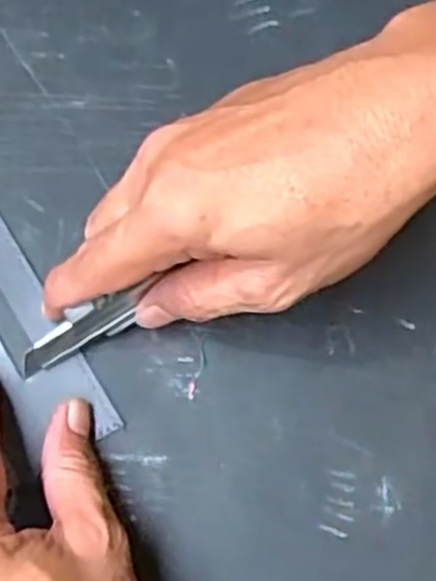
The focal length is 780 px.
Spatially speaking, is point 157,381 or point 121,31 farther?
point 121,31

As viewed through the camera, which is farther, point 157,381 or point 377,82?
point 157,381

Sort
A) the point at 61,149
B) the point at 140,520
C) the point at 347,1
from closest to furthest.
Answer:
the point at 140,520 → the point at 61,149 → the point at 347,1

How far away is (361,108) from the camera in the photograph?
0.820 feet

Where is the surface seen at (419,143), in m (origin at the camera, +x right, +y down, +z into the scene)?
(0.062, -0.045, 0.247)

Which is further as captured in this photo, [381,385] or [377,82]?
[381,385]

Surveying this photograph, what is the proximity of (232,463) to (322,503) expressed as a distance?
0.130ft

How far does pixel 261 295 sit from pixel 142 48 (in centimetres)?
16.2

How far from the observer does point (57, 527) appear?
26.6cm

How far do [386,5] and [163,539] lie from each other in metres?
0.27

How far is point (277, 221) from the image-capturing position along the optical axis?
0.820 feet

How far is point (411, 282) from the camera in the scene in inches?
13.80

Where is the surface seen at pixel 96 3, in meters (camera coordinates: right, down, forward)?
(-0.059, -0.137, 0.377)

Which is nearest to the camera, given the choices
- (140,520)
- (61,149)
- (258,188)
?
(258,188)

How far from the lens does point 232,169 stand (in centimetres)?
25.1

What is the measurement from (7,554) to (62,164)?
179 millimetres

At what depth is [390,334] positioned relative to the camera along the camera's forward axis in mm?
340

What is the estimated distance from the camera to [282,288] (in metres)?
0.27

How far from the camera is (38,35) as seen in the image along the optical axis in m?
0.37

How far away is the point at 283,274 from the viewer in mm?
264

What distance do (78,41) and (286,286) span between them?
0.584 ft

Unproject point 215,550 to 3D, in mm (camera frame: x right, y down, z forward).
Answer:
(-1, 104, 304)

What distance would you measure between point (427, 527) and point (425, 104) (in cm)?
17.0
